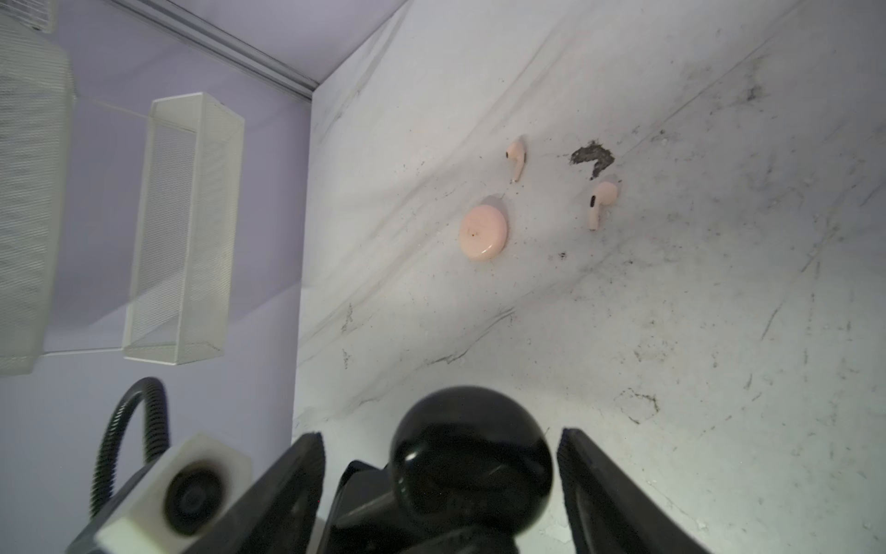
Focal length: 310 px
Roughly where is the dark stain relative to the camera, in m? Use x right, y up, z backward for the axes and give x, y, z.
0.121, 0.084, -0.239
